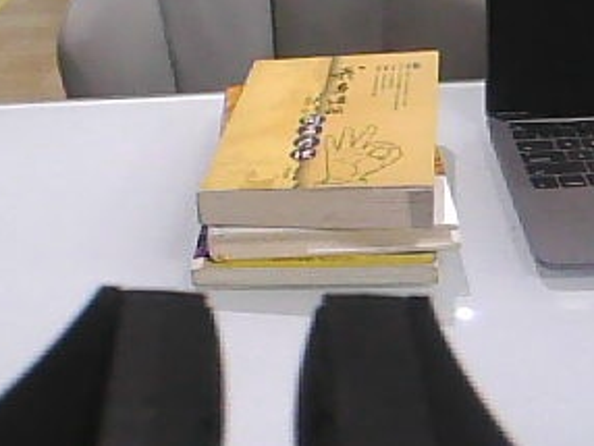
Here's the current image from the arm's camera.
Question: Has the spot at <100, 52> got more than 250 centimetres of space between it and the camera? Write 1 for yes and 0 for no.
Answer: 0

Question: What's the camera depth reading for the spot at <497, 225> (centimeters)?
Answer: 69.0 centimetres

Question: how far the spot at <499, 299> from the spot at <497, 225>
Measure in centimeters.
Answer: 8.3 centimetres

Question: Looking at this photo, what's the depth of the spot at <430, 243> (centimeters)?
Answer: 63.3 centimetres

